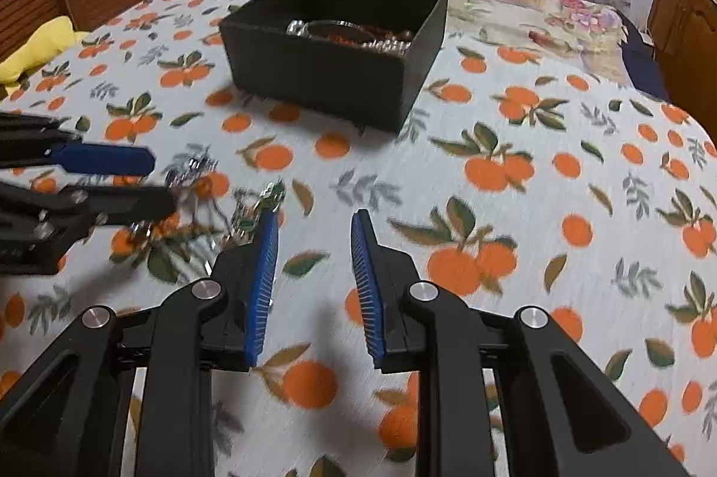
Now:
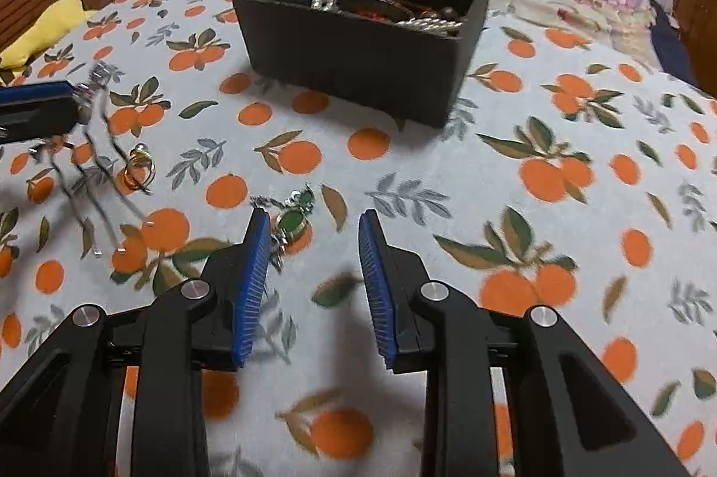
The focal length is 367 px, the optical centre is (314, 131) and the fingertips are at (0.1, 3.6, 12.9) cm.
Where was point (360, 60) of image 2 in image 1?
[326, 75]
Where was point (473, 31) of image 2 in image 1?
[428, 51]
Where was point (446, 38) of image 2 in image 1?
[401, 57]
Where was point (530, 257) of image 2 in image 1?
[473, 237]
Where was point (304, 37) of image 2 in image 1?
[280, 58]
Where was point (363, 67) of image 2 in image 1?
[329, 82]
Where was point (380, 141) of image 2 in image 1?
[343, 144]
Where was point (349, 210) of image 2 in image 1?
[315, 200]
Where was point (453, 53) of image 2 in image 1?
[405, 70]
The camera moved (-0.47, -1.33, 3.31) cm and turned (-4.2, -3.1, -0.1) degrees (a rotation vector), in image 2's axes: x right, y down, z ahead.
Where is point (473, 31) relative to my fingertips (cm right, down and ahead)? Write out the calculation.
Same point in image 1: (428, 51)
Lens distortion: too large to triangulate
Depth ≈ 18.3 cm
Right of the camera ≈ 8.7 cm
Down from the camera ≈ -5.5 cm
Offset = (right, down, depth) − fingertips = (8.7, -5.5, 18.3) − (0.1, 3.6, 12.9) = (8.6, -9.1, 5.4) cm
Would the fingertips close on that exact spot? no
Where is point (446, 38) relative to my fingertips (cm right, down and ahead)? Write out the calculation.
Same point in image 1: (401, 57)
Lens distortion: too large to triangulate
Depth ≈ 14.4 cm
Right of the camera ≈ 5.5 cm
Down from the camera ≈ -3.9 cm
Offset = (right, down, depth) − fingertips = (5.5, -3.9, 14.4) − (0.1, 3.6, 12.9) = (5.4, -7.5, 1.5) cm
Would the fingertips close on that exact spot? no
